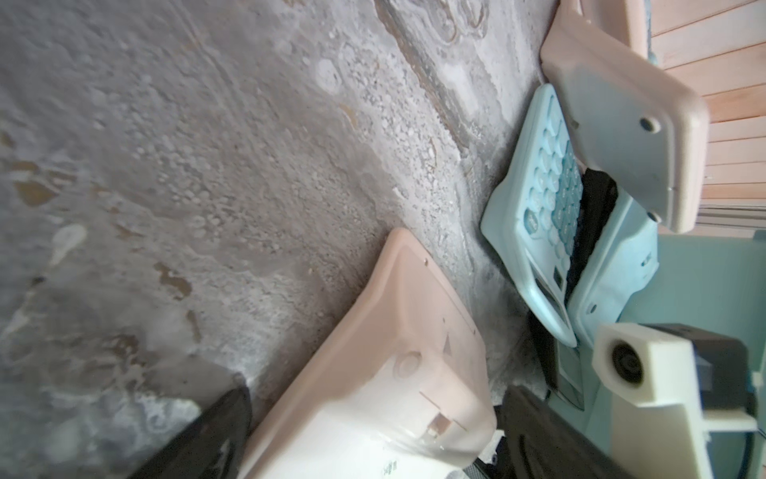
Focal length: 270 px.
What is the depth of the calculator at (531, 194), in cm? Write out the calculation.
True size ≈ 13.3 cm
Edges: (527, 305), (536, 90)
Size in the image = √((536 − 527)² + (305 − 90)²) = 215 px
Distance = focal length × true size / size in the image = 270 × 13.3 / 215 = 16.7 cm
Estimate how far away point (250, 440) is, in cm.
9.4
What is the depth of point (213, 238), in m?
0.081
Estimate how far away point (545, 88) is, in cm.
17.5
